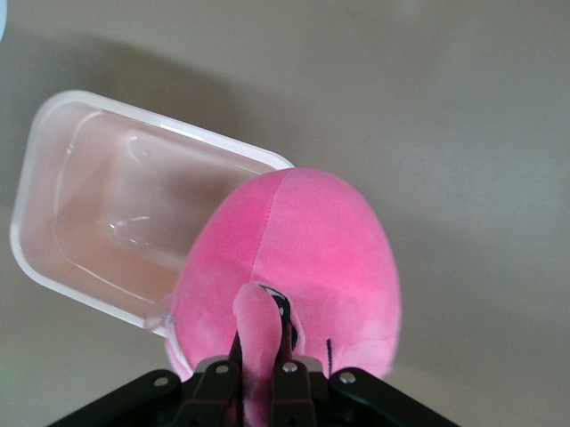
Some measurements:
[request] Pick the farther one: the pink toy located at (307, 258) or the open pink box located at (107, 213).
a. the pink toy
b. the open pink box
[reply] b
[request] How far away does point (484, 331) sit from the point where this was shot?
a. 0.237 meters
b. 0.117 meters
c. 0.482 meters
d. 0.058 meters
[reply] c
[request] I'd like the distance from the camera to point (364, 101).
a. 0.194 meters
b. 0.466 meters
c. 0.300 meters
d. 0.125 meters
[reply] b
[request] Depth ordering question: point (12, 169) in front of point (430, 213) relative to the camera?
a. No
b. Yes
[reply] a
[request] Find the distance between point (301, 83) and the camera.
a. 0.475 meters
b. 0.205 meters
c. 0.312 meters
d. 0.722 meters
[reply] a
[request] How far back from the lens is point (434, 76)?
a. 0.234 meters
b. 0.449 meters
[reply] b
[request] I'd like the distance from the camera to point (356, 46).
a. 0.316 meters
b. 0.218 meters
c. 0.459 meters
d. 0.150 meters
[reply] c
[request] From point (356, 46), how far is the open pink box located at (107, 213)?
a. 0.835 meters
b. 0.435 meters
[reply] b
